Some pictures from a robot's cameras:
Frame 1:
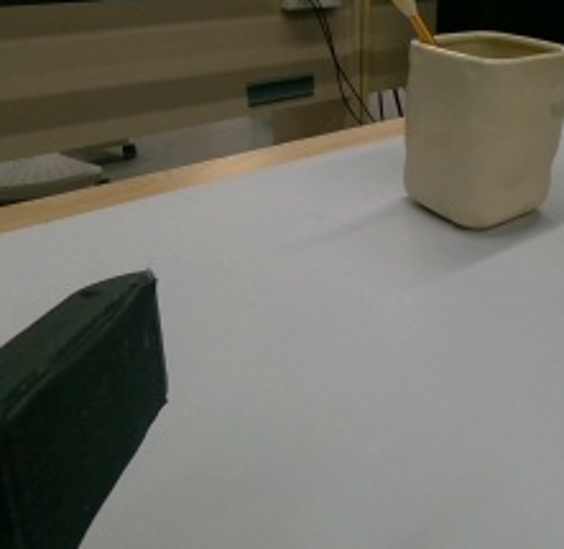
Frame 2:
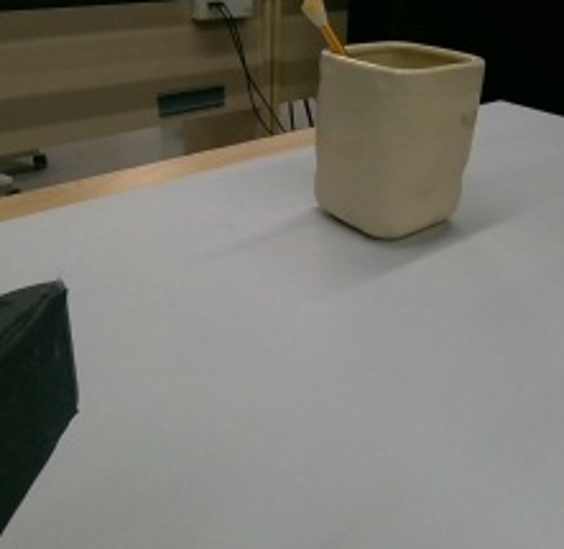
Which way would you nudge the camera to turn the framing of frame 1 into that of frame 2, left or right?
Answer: right
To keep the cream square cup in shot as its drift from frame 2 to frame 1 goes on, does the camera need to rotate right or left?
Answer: right
